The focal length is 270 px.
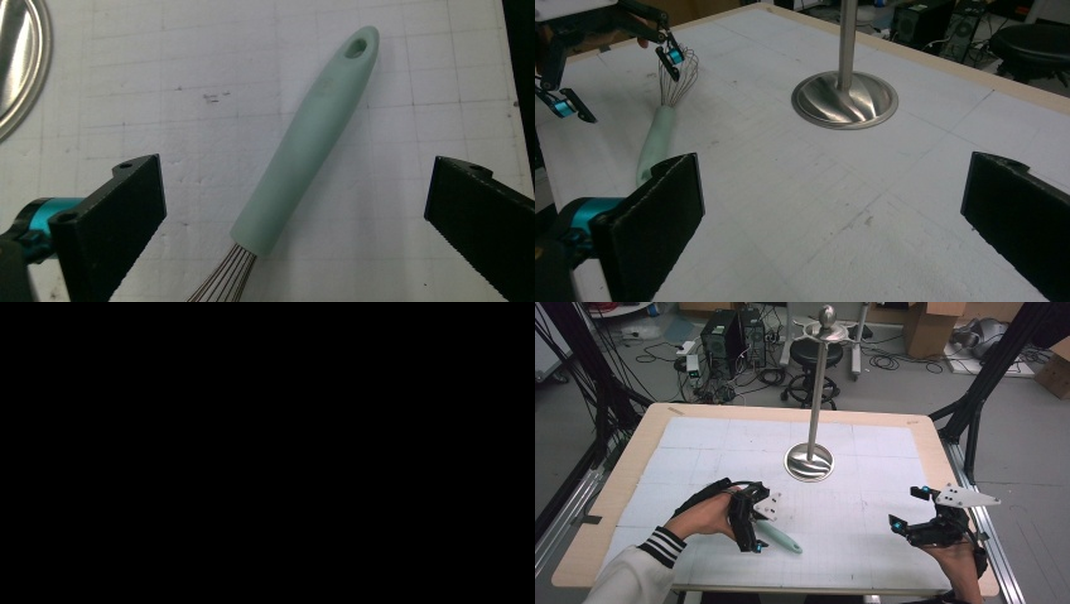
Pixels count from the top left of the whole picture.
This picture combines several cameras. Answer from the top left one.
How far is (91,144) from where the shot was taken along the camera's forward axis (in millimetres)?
166

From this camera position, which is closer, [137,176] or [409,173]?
[137,176]

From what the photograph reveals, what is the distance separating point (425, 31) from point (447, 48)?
0.015 metres

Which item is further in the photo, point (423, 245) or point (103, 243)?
point (423, 245)

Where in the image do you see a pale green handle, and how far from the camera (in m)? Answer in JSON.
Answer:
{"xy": [309, 147], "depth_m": 0.128}

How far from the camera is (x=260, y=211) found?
0.125 m

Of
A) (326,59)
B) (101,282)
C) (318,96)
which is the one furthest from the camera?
(326,59)

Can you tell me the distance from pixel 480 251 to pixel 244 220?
0.286 feet

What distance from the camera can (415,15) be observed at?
0.152 m

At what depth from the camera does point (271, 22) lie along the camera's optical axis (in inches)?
6.33

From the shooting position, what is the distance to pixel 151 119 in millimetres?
163

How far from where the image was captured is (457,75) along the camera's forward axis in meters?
0.145

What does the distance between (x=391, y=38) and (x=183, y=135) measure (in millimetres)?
130

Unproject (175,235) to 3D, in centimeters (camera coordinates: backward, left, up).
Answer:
(-15.3, 5.2, -4.7)

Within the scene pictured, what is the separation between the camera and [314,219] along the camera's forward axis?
0.477 feet

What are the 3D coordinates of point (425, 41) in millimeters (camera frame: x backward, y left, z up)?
(-149, -87, 60)

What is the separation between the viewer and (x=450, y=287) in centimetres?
13.4

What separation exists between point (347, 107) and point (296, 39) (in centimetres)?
5.5
